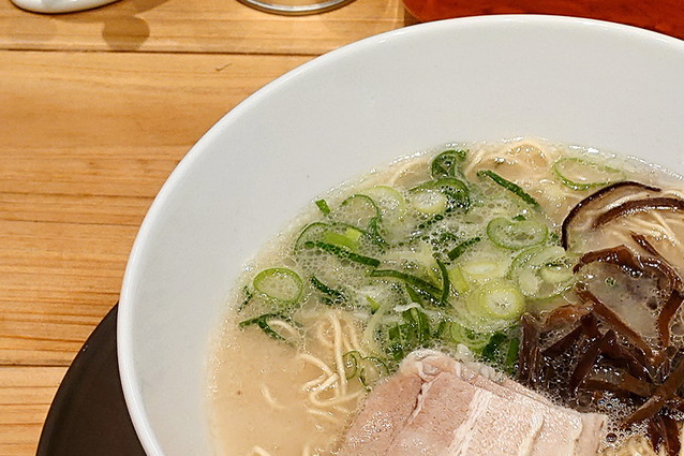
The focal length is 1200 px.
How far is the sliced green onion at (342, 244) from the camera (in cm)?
41.0
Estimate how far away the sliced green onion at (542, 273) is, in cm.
40.9
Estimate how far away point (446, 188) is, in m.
0.427
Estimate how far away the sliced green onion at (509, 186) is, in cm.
42.9
